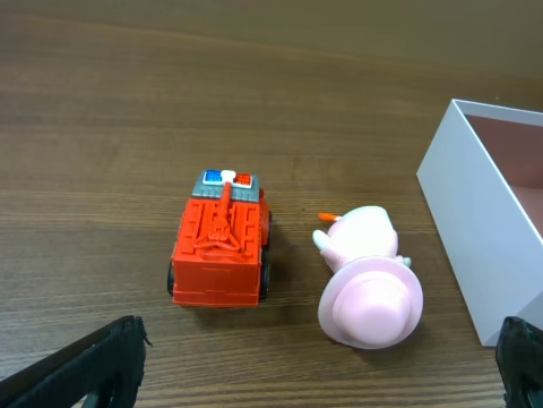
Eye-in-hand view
Going straight to the red toy fire truck from the pink toy, does the wrist move toward the image's left or right side?
(A) right (B) left

B

To bring the pink toy into the middle of the view after focusing on the red toy fire truck, should I tell the operator to pan left or right?
(A) left (B) right

B

